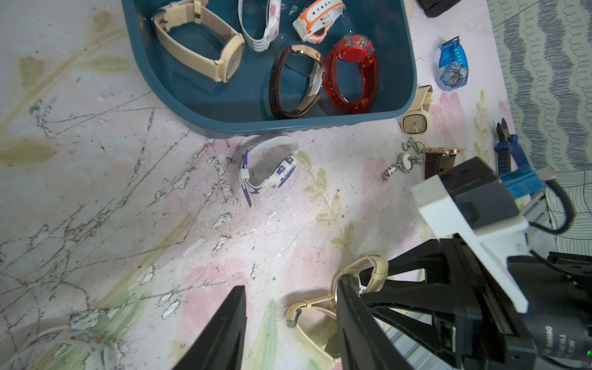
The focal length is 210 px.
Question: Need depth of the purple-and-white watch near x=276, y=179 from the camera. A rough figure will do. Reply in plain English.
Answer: Somewhere near 180mm.

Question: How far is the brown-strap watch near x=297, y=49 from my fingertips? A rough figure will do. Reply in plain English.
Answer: 186mm in a straight line.

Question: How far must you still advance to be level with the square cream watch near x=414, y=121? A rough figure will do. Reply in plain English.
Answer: Close to 223mm.

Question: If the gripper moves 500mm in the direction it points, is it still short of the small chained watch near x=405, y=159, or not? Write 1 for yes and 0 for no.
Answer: 0

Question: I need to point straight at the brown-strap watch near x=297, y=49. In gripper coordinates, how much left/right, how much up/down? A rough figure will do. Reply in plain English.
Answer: It's 5mm right and 102mm up.

